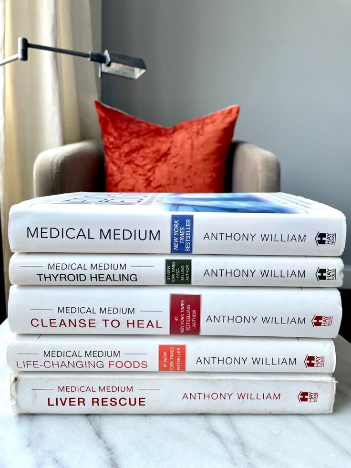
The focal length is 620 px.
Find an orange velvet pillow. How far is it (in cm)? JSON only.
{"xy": [166, 152], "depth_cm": 214.1}
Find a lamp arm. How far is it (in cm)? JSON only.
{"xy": [70, 53], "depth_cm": 163.9}
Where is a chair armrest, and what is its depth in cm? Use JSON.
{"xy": [69, 169], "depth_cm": 184.6}
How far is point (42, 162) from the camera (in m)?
1.780
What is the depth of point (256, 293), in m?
1.157
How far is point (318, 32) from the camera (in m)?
2.813
